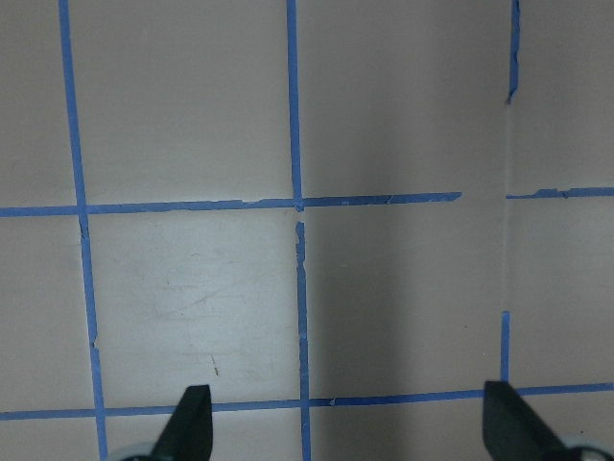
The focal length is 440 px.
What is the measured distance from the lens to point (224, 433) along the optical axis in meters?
0.533

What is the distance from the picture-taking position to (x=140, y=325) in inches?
20.24

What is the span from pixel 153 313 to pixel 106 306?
54 mm

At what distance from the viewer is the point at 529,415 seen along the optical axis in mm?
120

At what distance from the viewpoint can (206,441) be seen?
140mm

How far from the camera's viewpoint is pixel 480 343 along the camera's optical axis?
53.1 cm

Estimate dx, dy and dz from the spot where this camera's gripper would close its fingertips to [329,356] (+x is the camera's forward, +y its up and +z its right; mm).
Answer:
(366, -90, 11)

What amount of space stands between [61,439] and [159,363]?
15.1 centimetres

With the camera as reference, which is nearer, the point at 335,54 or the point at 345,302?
the point at 335,54

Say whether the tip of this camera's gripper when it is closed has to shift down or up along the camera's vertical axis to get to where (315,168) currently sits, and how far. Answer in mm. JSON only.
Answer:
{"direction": "up", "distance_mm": 129}

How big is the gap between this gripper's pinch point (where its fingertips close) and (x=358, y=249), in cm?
35.7

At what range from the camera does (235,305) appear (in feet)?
1.691

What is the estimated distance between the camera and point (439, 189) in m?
0.507

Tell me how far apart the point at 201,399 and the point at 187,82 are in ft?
1.382

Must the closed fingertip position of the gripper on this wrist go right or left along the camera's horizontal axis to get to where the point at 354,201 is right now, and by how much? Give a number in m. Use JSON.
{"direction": "right", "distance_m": 0.038}

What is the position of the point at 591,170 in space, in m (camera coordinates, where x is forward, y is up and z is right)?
(0.511, 0.071, 0.324)

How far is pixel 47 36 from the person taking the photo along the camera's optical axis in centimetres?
47.3

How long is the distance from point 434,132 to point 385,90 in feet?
0.235

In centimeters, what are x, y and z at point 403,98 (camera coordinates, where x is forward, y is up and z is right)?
(49.4, 14.8, 10.4)

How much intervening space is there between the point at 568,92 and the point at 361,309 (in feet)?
1.112

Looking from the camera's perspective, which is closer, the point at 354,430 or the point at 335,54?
the point at 335,54

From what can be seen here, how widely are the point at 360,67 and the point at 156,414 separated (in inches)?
18.24

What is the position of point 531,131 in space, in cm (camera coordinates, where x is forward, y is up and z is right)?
(50.3, 11.4, 25.1)

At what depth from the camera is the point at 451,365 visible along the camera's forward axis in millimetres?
533
